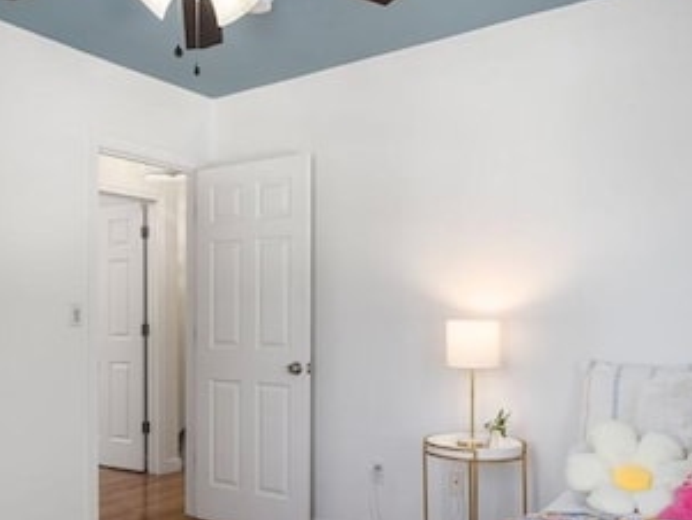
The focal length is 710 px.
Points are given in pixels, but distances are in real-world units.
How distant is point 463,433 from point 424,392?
290 mm

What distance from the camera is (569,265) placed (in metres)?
3.37

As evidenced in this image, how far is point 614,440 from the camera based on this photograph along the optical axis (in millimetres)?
2650

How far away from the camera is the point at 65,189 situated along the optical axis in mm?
3486

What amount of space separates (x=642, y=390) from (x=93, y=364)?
99.5 inches

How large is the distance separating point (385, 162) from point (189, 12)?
1.72 metres

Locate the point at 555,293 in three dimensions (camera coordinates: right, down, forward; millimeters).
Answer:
(914, 161, 3389)

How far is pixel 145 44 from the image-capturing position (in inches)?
140

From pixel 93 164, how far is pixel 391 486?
230cm

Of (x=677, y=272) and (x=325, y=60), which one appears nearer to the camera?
(x=677, y=272)

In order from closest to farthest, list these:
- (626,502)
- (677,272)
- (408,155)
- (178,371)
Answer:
1. (626,502)
2. (677,272)
3. (408,155)
4. (178,371)

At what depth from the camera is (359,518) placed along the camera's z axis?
3.79m

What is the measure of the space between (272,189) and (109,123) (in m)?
0.97

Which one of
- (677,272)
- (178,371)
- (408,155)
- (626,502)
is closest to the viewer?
(626,502)

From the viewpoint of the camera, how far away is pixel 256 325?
4048 millimetres

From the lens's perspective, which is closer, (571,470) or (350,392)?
(571,470)

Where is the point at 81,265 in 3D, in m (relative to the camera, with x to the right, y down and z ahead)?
(-1.37, 0.03, 3.54)

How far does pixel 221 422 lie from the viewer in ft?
13.5

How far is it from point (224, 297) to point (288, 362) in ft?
1.93

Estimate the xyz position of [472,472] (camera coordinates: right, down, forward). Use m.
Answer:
(0.55, 0.95, 3.24)

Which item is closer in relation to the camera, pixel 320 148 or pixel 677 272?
pixel 677 272

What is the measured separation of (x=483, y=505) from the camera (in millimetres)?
3477

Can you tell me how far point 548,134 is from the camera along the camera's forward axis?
137 inches
